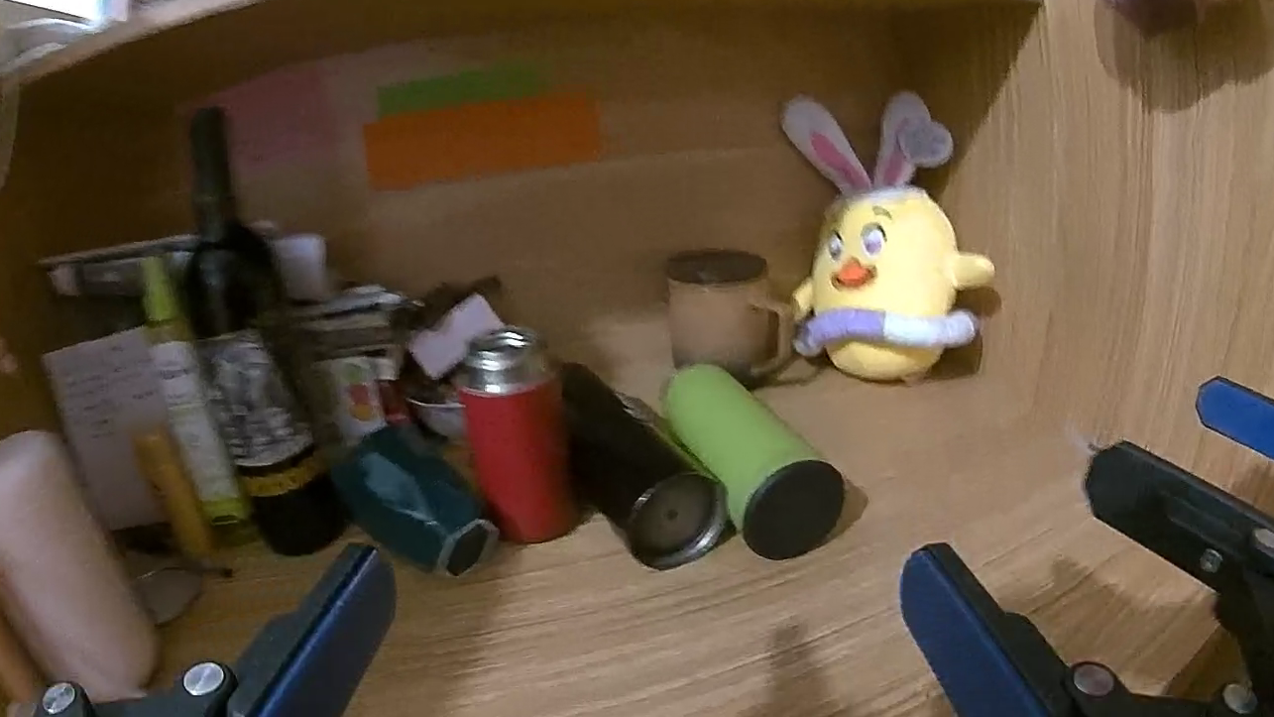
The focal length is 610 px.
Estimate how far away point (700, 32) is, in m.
0.496
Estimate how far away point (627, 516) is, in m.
0.324
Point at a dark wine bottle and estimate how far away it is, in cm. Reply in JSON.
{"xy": [239, 331], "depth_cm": 29.8}
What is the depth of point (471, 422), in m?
0.340
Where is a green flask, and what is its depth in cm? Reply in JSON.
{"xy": [754, 465], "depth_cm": 33.4}
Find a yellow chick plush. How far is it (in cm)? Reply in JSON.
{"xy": [888, 277], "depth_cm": 48.7}
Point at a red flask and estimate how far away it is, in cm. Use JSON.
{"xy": [517, 445], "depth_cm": 34.1}
